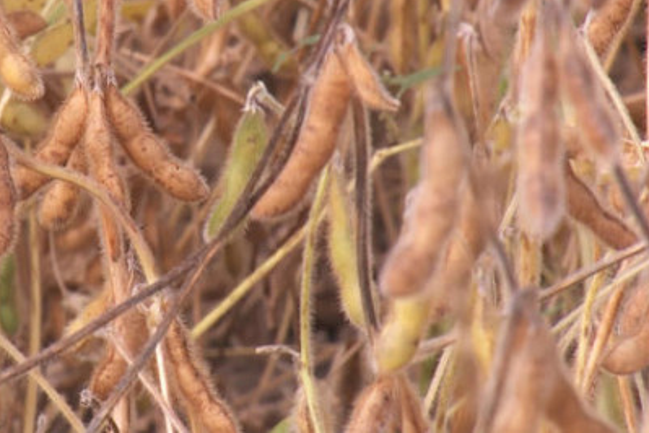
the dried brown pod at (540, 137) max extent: 2 inches
